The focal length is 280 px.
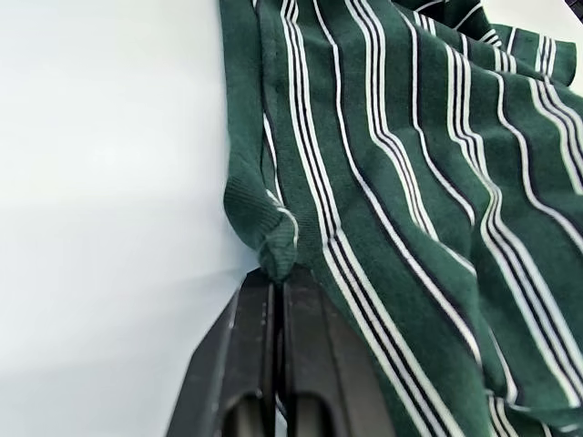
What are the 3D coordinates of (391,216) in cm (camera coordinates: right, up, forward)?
(4.1, 0.8, 11.2)

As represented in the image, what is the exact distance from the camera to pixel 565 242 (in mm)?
118

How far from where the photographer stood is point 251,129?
129mm

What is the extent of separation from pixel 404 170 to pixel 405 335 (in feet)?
0.246

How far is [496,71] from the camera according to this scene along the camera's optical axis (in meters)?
0.156

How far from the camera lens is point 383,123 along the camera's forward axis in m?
0.141

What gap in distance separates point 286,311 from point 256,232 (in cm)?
3.6

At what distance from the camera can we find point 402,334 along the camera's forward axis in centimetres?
9.0

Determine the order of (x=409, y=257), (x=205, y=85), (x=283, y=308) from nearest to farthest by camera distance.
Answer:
1. (x=283, y=308)
2. (x=409, y=257)
3. (x=205, y=85)

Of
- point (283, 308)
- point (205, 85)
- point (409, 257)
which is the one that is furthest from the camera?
point (205, 85)

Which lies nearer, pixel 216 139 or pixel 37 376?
pixel 37 376

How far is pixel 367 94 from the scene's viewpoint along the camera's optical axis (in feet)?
0.468

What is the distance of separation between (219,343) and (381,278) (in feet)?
0.202

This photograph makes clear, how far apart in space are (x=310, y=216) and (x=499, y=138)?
118mm

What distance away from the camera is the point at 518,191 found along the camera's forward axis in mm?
138

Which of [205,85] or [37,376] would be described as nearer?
[37,376]

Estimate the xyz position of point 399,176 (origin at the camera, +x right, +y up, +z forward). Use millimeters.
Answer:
(50, 27, 125)

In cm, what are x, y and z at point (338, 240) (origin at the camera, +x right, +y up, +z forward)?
(1.9, -0.2, 11.0)

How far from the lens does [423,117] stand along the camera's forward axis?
5.78 inches

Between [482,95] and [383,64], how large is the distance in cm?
5.9

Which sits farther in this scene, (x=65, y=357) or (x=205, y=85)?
(x=205, y=85)

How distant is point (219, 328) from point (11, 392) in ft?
0.272

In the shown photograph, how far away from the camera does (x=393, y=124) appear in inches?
5.63
